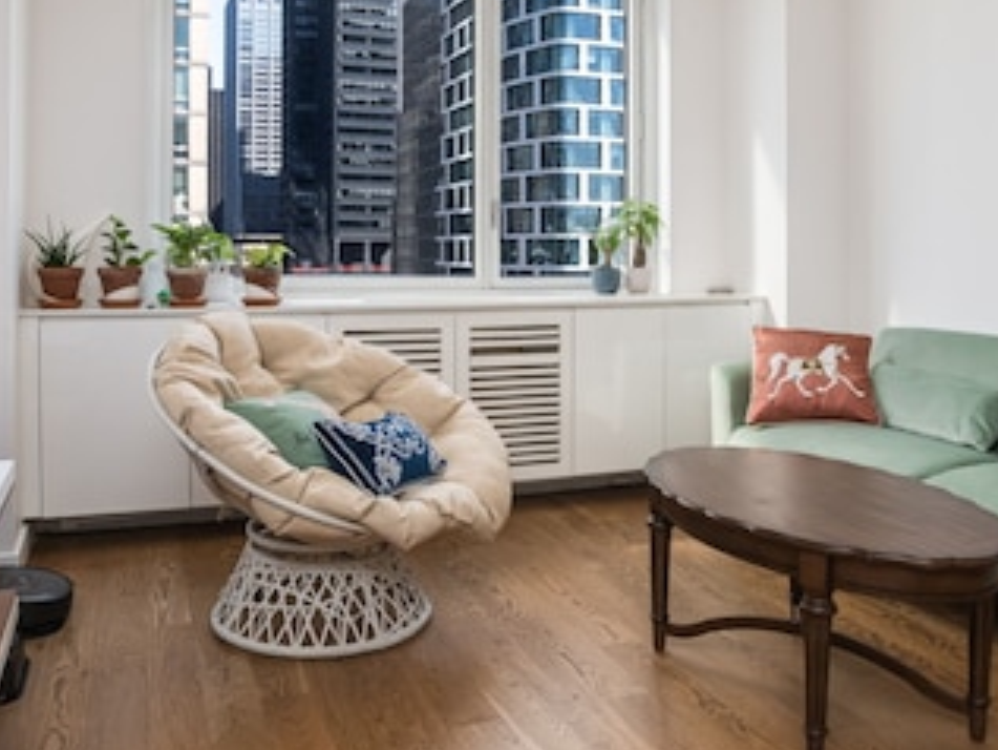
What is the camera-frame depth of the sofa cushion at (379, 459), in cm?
283.0
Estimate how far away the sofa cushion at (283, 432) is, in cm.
285.2
